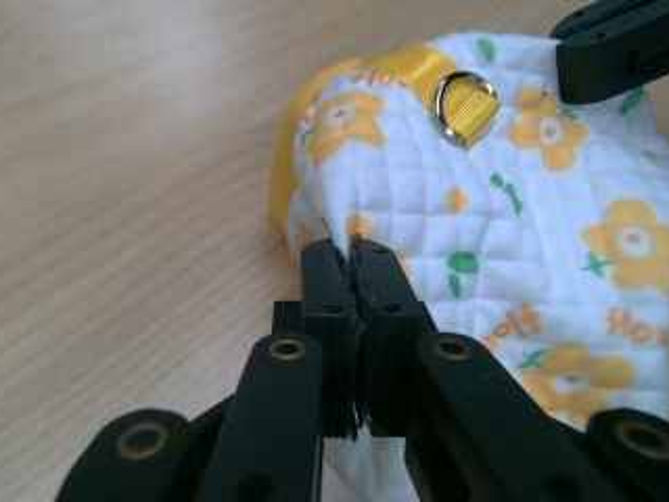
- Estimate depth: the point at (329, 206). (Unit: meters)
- approximately 0.104 meters
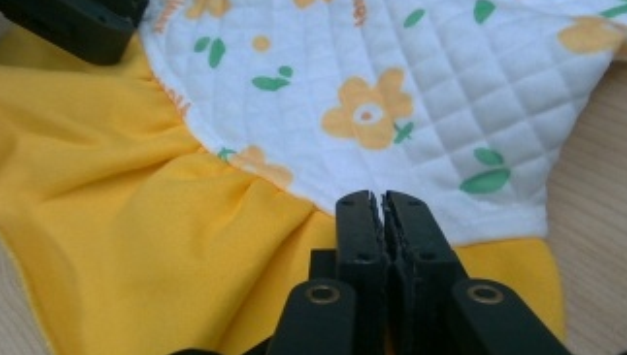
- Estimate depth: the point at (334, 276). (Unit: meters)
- approximately 0.079 meters
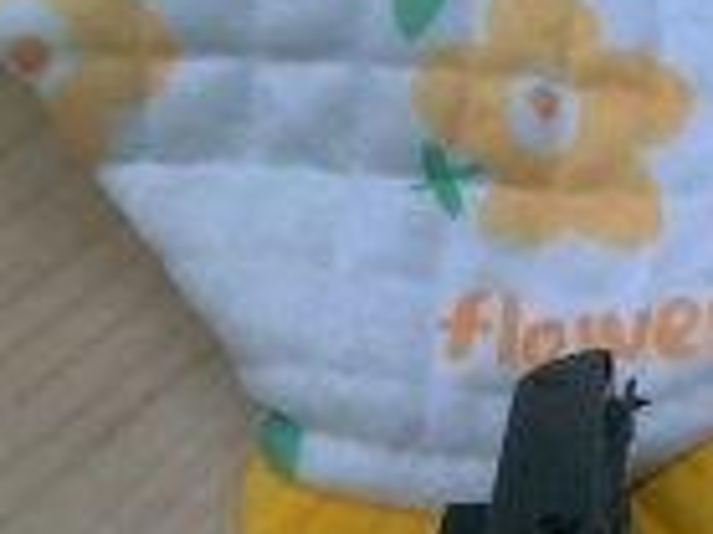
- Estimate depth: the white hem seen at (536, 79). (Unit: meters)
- approximately 0.103 meters
